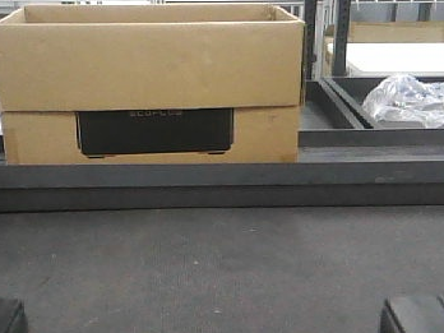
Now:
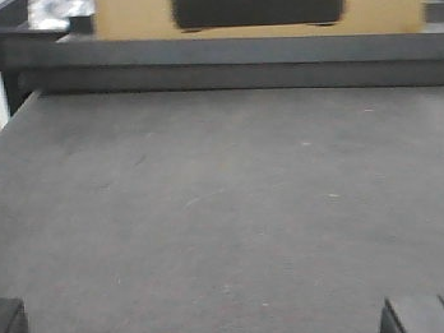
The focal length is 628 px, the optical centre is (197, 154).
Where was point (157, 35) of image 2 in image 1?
[63, 160]
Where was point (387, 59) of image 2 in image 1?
[267, 184]
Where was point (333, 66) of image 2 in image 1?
[222, 190]
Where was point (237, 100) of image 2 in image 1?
[137, 220]
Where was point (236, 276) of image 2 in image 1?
out of view
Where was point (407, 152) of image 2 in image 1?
[282, 269]
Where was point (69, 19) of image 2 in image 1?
out of view
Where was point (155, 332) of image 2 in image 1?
out of view
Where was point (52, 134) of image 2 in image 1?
out of view
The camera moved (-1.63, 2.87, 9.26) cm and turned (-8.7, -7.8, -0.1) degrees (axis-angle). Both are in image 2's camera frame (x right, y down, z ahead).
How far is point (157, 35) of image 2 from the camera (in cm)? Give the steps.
Same point in image 1: (63, 160)
Lens distortion: small
Without the rotation = (63, 160) rotated by (8.7, 7.8, 0.1) degrees = (150, 65)
Parallax in y = 65 - 35 = 30 px
Pixels from centre = 65 - 154 = -89 px
Depth = (focal length * move down - pixels from centre * move ahead) / parallax = (628 * 2.87 - (-89) * 9.26) / 30 = (1802.36 - (-824.14)) / 30 = 2626.5 / 30 = 87.5 cm
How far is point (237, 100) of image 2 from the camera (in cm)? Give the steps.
Same point in image 1: (137, 220)
Lens distortion: small
Without the rotation = (137, 220) rotated by (8.7, 7.8, 0.1) degrees = (223, 124)
Parallax in y = 124 - 100 = 24 px
Pixels from centre = 124 - 154 = -30 px
Depth = (focal length * move down - pixels from centre * move ahead) / parallax = (628 * 2.87 - (-30) * 9.26) / 24 = (1802.36 - (-277.8)) / 24 = 2080.16 / 24 = 86.7 cm
